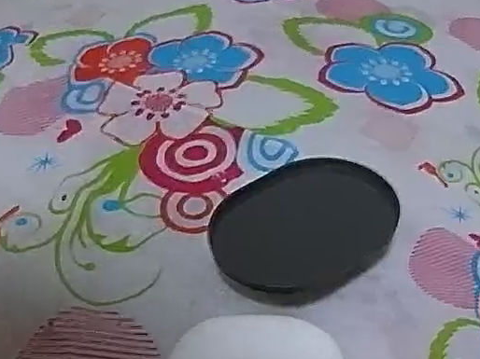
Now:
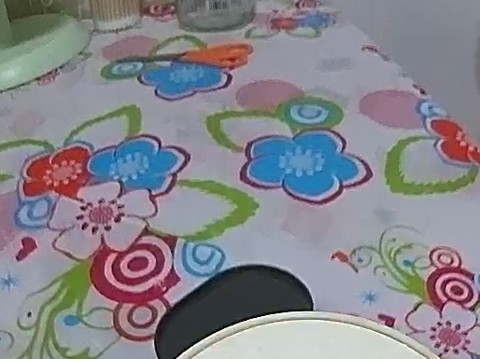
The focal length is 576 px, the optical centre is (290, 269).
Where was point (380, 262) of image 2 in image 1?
[472, 179]
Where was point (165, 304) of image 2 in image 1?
[223, 195]
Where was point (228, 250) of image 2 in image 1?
[301, 146]
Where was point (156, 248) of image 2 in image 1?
[218, 139]
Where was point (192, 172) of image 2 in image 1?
[265, 70]
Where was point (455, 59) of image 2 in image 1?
out of view
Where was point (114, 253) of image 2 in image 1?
[170, 140]
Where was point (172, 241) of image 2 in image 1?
[237, 132]
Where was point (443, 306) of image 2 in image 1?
out of view
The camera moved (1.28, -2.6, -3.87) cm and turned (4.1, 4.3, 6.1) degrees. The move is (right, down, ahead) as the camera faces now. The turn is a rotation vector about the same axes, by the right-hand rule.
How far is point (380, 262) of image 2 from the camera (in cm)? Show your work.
Match in image 1: (472, 179)
Lens distortion: too large to triangulate
Depth ≈ 29.4 cm
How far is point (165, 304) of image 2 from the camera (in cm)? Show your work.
Match in image 1: (223, 195)
Lens distortion: small
With the camera's turn undone = (223, 195) rotated by (-4.1, -4.3, -6.1) degrees = (174, 246)
Shift in y = 246 - 304 = -58 px
Pixels from centre = 246 - 269 = -23 px
Depth = (focal length · move down - pixels from centre · move ahead) / shift = (576 · (-2.6) - (-23) · (-3.87)) / (-58) = (-1497.6 - 89.01) / (-58) = -1586.61 / (-58) = 27.4 cm
